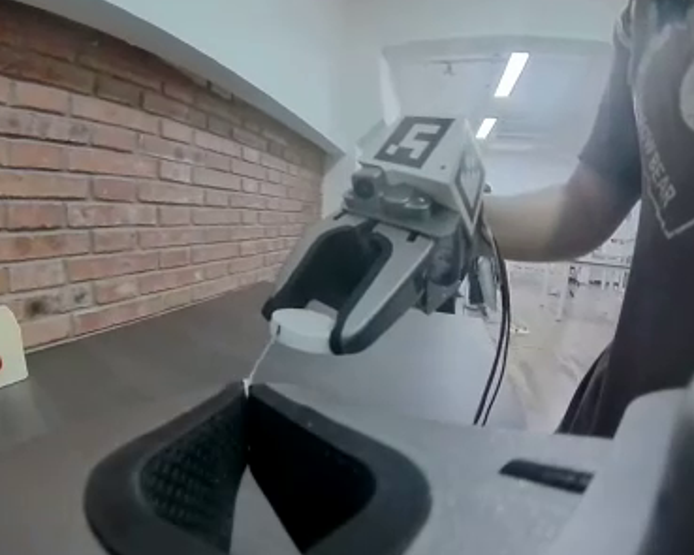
Tell me: the tape measure at pixel (305, 324) or the surface at (78, 81), which is nearer the camera?
Answer: Looks like the tape measure at pixel (305, 324).
Quick one: depth of the surface at (456, 89)?
Answer: I'd estimate 297.5 centimetres.
depth of the surface at (207, 365)
Answer: About 47.2 centimetres from the camera.
what depth is the surface at (469, 98) at
Answer: Estimated at 308.9 centimetres.
